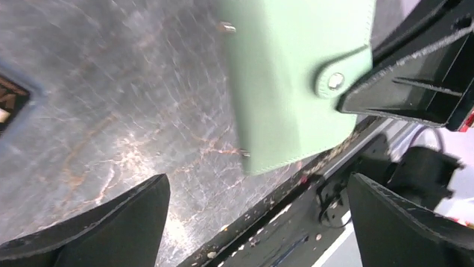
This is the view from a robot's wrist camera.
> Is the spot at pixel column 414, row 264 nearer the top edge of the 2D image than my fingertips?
no
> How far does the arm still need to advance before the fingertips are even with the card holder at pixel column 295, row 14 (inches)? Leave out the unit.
2.3
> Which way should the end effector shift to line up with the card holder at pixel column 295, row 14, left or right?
right
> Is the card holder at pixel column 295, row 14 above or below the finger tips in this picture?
above
